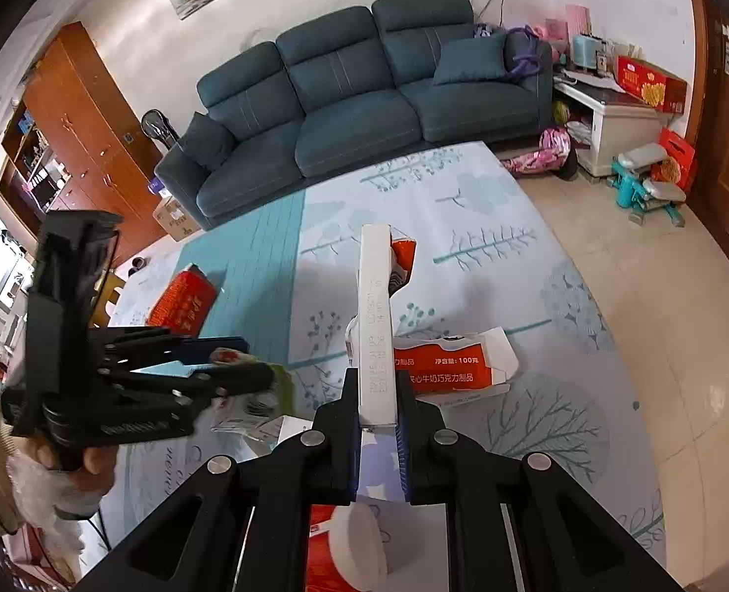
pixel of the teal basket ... No teal basket in this image
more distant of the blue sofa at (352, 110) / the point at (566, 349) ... The blue sofa at (352, 110)
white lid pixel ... (352, 550)
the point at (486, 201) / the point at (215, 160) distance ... 65.9 inches
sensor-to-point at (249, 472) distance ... 2.6 inches
